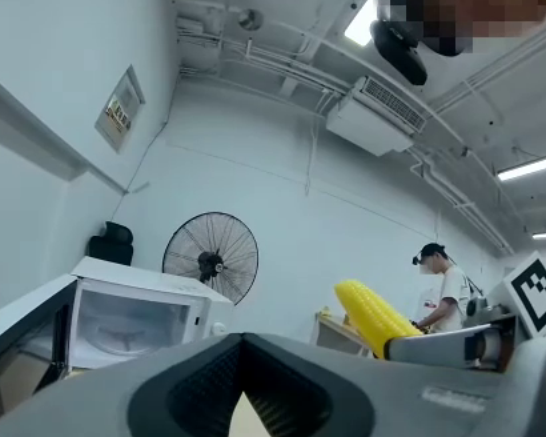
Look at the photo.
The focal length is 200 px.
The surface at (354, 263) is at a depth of 242 cm.
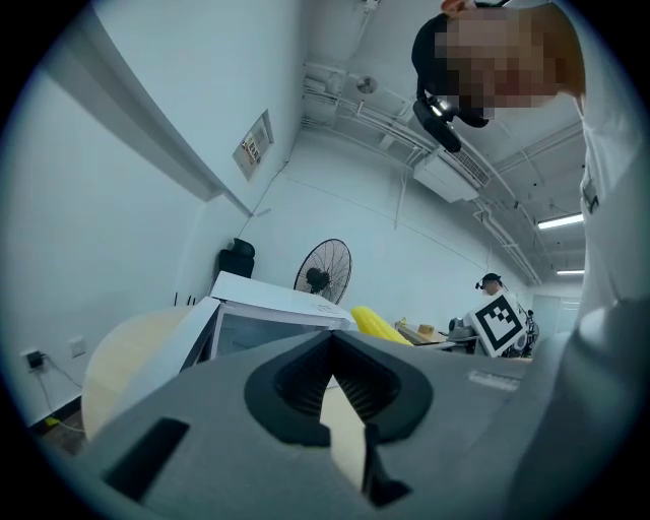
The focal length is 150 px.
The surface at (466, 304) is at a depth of 231 cm.
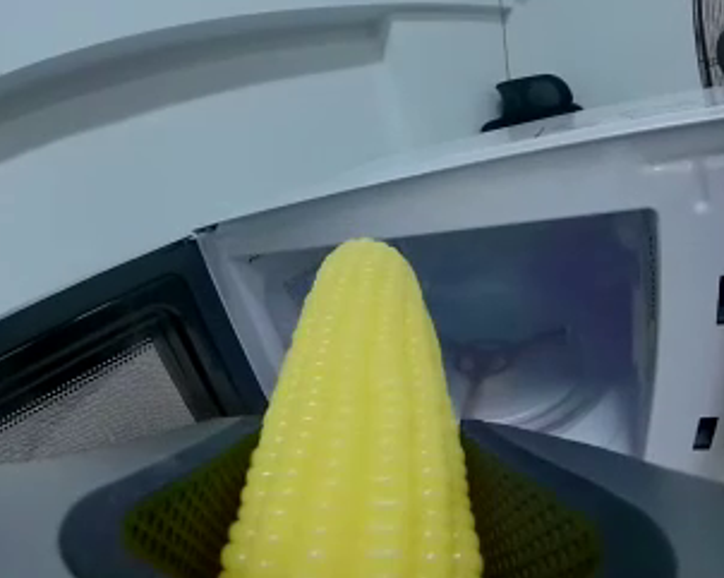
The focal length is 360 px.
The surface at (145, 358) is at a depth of 26 cm.
